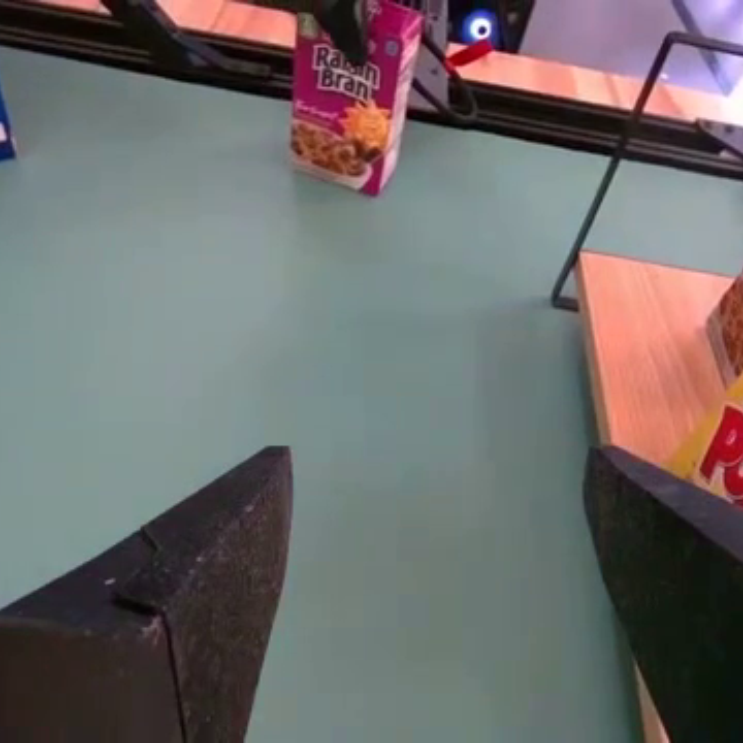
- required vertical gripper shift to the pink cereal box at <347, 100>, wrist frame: up 0.066 m
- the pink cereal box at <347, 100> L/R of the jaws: left
